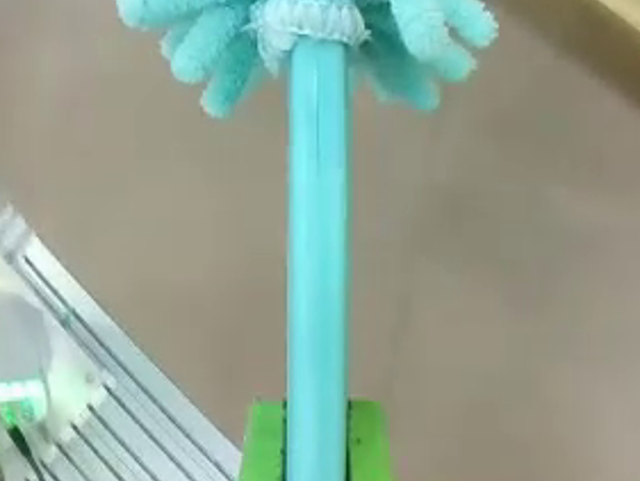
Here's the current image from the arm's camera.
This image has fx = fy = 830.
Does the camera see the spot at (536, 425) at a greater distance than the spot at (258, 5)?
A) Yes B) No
A
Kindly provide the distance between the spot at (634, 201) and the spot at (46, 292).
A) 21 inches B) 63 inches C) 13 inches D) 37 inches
A
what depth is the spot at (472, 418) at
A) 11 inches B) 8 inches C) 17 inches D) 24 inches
D
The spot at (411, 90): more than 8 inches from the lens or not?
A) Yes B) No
B
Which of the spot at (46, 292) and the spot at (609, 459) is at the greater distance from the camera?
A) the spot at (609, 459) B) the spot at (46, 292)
B
